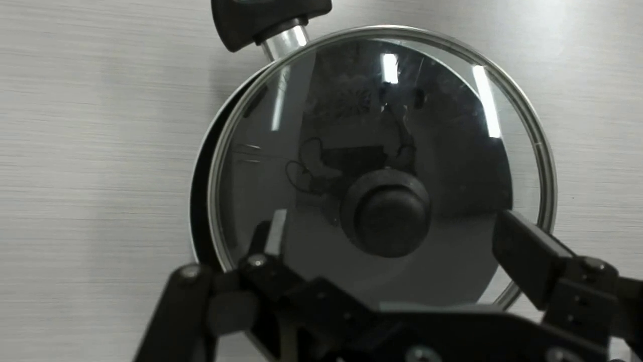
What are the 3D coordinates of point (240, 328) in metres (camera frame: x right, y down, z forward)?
(-0.026, 0.046, 0.115)

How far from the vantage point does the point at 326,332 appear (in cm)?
8.2

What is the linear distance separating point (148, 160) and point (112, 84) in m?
0.075

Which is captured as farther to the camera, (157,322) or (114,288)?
(114,288)

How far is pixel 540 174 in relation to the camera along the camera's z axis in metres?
0.254

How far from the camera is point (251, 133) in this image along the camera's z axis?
25.7 cm

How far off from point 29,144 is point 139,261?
5.66 inches

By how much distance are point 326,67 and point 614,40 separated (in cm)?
35.8

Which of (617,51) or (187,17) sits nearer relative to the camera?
(187,17)

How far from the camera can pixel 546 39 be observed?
39.2 cm

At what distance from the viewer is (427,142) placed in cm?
25.4

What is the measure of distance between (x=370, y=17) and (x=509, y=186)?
211mm

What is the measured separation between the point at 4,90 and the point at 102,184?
114 mm

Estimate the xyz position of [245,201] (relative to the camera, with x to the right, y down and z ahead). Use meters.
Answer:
(-0.055, 0.013, 0.261)

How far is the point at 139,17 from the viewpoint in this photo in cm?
33.4

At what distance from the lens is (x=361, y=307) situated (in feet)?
0.293

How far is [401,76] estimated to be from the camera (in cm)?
25.2

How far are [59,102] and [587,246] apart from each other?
57.7 cm

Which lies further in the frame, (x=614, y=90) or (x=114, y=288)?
(x=614, y=90)

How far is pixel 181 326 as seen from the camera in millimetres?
88

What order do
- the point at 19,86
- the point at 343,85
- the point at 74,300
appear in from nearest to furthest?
1. the point at 343,85
2. the point at 19,86
3. the point at 74,300

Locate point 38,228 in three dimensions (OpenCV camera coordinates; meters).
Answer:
(-0.267, 0.043, 0.347)

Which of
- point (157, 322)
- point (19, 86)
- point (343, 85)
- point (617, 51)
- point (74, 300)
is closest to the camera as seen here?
point (157, 322)
